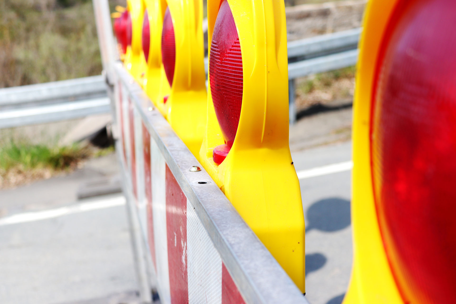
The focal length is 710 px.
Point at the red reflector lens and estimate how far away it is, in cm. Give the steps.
Pixel: (168, 46)
Edges: (167, 8), (169, 84)
Size in the image = √((169 − 167)² + (84 − 8)²) = 76 px
True size ≈ 18.0 cm
Depth = focal length × true size / size in the image = 710 × 18.0 / 76 = 168.2 cm
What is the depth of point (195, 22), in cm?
160.0
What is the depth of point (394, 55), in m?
1.227
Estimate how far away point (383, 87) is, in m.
1.237
